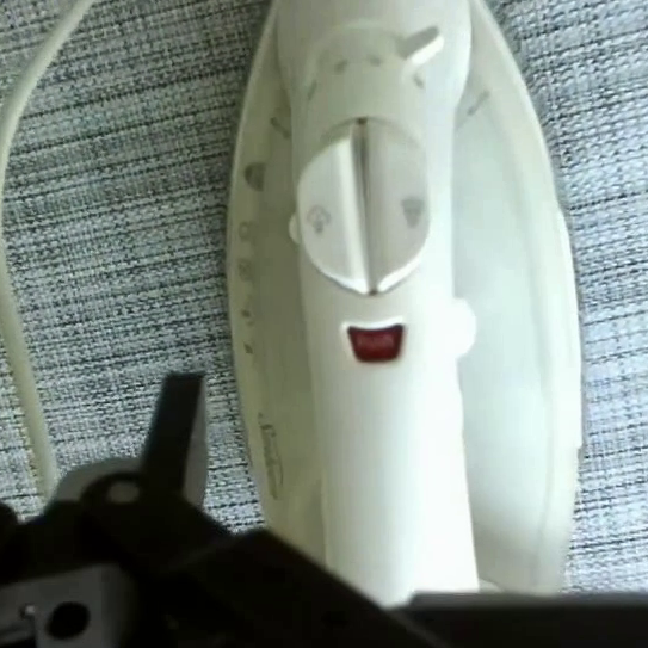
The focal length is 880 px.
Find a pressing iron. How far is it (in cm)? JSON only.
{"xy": [397, 242], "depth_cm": 19.0}
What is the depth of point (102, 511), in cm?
11.1
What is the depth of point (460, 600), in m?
0.095
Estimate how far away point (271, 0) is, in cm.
29.1
